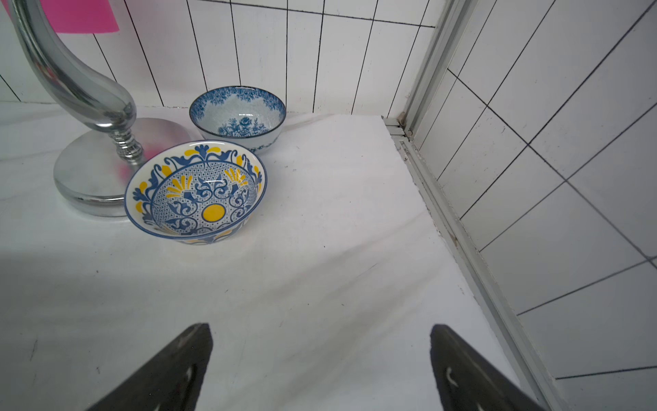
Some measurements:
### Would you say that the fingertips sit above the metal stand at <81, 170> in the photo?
no

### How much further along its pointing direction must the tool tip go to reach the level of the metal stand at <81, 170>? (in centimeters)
18 cm

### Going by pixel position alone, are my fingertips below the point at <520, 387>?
no

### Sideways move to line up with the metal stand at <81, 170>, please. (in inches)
left: 10 in

